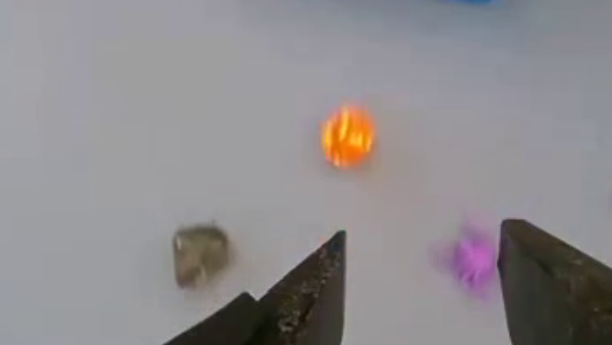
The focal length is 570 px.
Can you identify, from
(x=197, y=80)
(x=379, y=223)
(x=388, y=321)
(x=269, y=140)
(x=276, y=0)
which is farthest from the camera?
(x=276, y=0)

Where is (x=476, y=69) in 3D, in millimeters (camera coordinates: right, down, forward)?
(84, -50, 271)

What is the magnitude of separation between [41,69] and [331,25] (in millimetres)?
143

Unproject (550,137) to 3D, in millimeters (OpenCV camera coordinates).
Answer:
(110, -16, 246)

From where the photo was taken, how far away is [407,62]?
0.276 meters

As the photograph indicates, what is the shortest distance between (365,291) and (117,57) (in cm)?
17.0

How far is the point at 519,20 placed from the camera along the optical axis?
0.948ft

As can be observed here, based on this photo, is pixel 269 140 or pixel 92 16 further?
pixel 92 16

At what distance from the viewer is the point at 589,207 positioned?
225 millimetres

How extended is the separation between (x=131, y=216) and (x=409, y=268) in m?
0.112

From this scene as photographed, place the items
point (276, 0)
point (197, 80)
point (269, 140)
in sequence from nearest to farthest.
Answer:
point (269, 140)
point (197, 80)
point (276, 0)

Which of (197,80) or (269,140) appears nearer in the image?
(269,140)

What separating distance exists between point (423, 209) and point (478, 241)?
0.025m

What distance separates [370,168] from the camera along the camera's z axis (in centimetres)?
24.3

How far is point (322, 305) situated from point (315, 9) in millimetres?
248

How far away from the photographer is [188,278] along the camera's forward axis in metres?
0.214

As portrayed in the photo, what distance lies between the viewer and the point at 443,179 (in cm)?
23.7

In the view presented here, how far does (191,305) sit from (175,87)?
10.9 cm

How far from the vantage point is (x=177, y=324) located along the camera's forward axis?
211 millimetres

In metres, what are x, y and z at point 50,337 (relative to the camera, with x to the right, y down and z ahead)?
(-0.089, 0.058, 0.212)

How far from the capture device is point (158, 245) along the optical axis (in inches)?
9.03

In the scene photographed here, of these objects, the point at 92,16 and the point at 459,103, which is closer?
the point at 459,103

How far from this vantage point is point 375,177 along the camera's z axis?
24.0 cm
